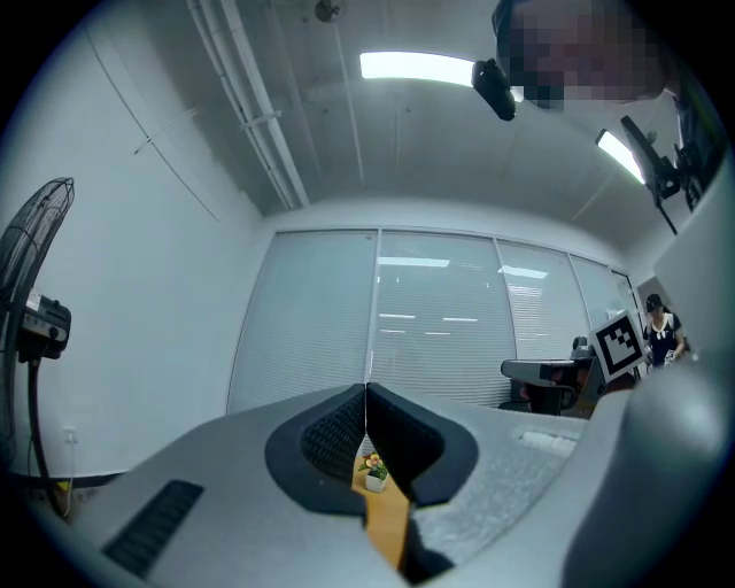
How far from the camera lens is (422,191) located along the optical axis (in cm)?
176.1

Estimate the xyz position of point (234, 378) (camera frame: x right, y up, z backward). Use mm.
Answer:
(-1083, -690, -1157)

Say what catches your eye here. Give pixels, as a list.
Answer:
- little flower pot (373, 470)

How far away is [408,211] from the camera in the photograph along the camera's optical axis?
1638 mm

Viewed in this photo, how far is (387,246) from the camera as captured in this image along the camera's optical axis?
4.956 feet

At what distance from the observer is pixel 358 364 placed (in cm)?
113.7

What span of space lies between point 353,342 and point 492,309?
3.611ft

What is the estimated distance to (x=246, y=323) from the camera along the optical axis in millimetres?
1344

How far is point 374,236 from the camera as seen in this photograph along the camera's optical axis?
1574 mm

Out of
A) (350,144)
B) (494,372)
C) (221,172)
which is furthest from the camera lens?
(350,144)

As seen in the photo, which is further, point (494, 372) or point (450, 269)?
point (450, 269)

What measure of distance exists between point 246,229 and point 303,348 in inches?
55.88

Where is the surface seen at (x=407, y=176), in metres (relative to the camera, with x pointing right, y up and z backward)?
(0.521, 1.503, -1.908)

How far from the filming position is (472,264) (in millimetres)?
1352

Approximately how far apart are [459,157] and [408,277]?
6.448 ft

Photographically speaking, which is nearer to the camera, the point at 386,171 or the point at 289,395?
the point at 289,395

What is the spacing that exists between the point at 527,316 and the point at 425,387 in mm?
1029

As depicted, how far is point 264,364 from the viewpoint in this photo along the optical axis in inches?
46.86
